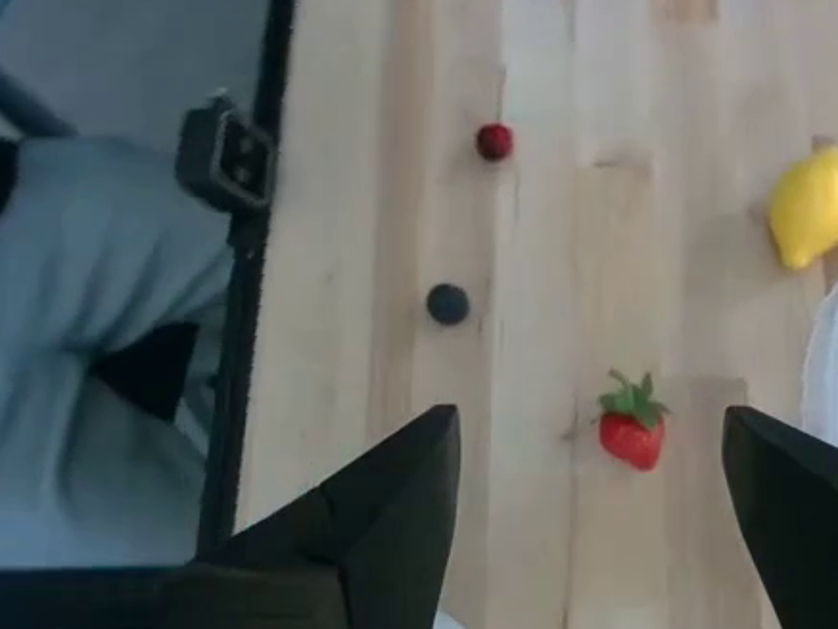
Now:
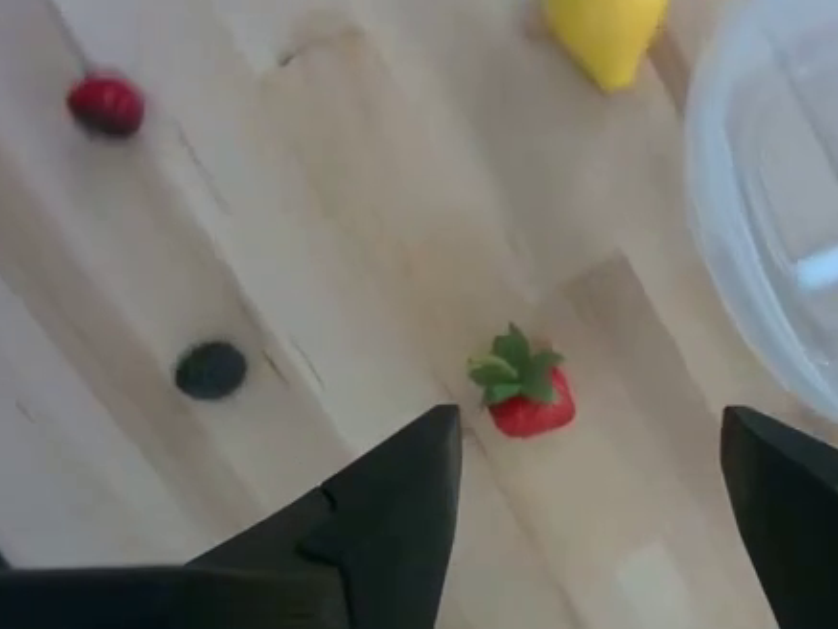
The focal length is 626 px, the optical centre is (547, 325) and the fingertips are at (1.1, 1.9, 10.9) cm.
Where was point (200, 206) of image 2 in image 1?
[502, 219]
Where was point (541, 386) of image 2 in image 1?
[648, 419]
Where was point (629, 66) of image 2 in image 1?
[807, 254]
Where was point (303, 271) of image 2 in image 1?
[536, 281]
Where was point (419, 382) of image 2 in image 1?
[562, 381]
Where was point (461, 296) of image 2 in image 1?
[621, 344]
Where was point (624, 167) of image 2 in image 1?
[772, 321]
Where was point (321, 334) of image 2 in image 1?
[521, 323]
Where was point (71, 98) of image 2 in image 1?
[482, 128]
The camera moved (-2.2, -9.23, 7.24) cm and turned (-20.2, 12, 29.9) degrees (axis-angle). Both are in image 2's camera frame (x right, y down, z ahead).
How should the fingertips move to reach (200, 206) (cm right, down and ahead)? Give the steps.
In image 1: (502, 219)
Lens distortion: small
Without the rotation = (502, 219) rotated by (20.2, -12, -29.9) degrees = (237, 48)
Disparity in y = 48 − 206 = -158 px
Pixels from centre = 48 − 325 = -277 px
Depth = (focal length × move down − pixels from centre × move ahead) ÷ disparity = (626 × (-9.23) − (-277) × 7.24) ÷ (-158) = (-5777.98 − (-2005.48)) ÷ (-158) = -3772.5 ÷ (-158) = 23.9 cm
Right of the camera ≈ -13.4 cm
Down from the camera ≈ -4.6 cm
From the fingertips = (right, down, depth) − fingertips = (-13.4, -4.6, 23.9) − (1.1, 1.9, 10.9) = (-14.5, -6.5, 13.0) cm
Between the fingers? no
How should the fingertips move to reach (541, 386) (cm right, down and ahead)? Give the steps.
In image 1: (648, 419)
Lens distortion: small
Without the rotation = (648, 419) rotated by (20.2, -12, -29.9) degrees = (497, 176)
Disparity in y = 176 − 386 = -210 px
Pixels from centre = 176 − 325 = -149 px
Depth = (focal length × move down − pixels from centre × move ahead) ÷ disparity = (626 × (-9.23) − (-149) × 7.24) ÷ (-210) = (-5777.98 − (-1078.76)) ÷ (-210) = -4699.22 ÷ (-210) = 22.4 cm
Right of the camera = (x − centre x) × depth ÷ focal length = (541 − 547) × 22.4 ÷ 626 = -0.2 cm
Down from the camera = (y − centre y) × depth ÷ focal length = (386 − 325) × 22.4 ÷ 626 = 2.2 cm
From the fingertips = (right, down, depth) − fingertips = (-0.2, 2.2, 22.4) − (1.1, 1.9, 10.9) = (-1.3, 0.3, 11.5) cm
Between the fingers? no
